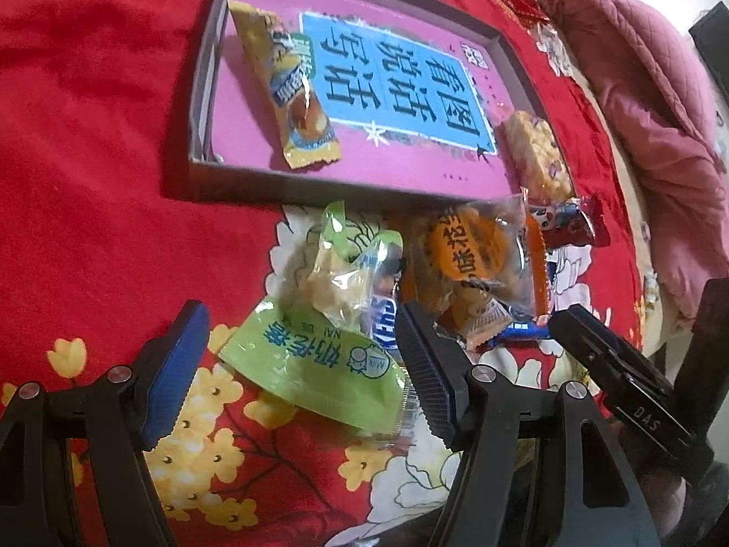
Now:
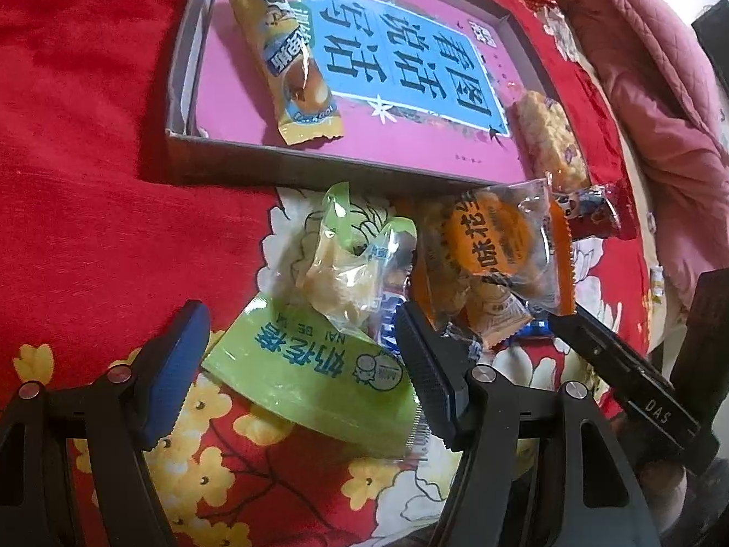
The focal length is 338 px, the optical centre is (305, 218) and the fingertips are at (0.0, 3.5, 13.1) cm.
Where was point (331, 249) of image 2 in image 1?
[329, 257]
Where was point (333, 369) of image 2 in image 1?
[331, 360]
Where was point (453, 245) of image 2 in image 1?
[436, 254]
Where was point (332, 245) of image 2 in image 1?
[330, 254]
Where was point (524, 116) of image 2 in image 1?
[511, 134]
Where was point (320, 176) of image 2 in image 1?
[320, 195]
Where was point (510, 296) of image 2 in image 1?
[492, 300]
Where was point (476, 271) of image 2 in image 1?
[456, 277]
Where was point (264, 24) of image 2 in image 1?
[270, 60]
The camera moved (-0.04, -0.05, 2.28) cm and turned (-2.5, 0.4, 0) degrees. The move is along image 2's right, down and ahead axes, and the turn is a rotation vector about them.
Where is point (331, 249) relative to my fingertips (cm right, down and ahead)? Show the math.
Same point in image 1: (329, 257)
Lens distortion: small
With the camera's turn undone = (329, 257) rotated by (2.5, -0.4, 0) degrees = (327, 242)
Shift in y = 242 - 249 = -7 px, too small to triangulate
Depth ≈ 12.6 cm
Right of the camera = (x - centre x) · depth / focal length = (331 - 305) · 12.6 / 338 = 1.0 cm
Down from the camera = (y - centre y) · depth / focal length = (249 - 218) · 12.6 / 338 = 1.2 cm
Offset = (right, down, depth) - fingertips = (1.0, 1.2, 12.6) - (0.0, 3.5, 13.1) = (1.0, -2.3, -0.5) cm
Is that point where the fingertips would close? no
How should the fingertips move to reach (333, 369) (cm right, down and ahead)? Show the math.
Same point in image 1: (331, 360)
Lens distortion: small
With the camera's turn undone = (331, 360) rotated by (2.5, -0.4, 0) degrees = (328, 343)
Shift in y = 343 - 369 = -26 px
Pixels from centre = 343 - 218 = 125 px
Depth = (focal length · move down - pixels from centre · move ahead) / shift = (338 · (-0.05) - 125 · 2.28) / (-26) = (-16.9 - 285) / (-26) = -301.9 / (-26) = 11.6 cm
Right of the camera ≈ 1.1 cm
Down from the camera ≈ 5.6 cm
Offset = (right, down, depth) - fingertips = (1.1, 5.6, 11.6) - (0.0, 3.5, 13.1) = (1.1, 2.1, -1.5) cm
Is that point where the fingertips would close? maybe
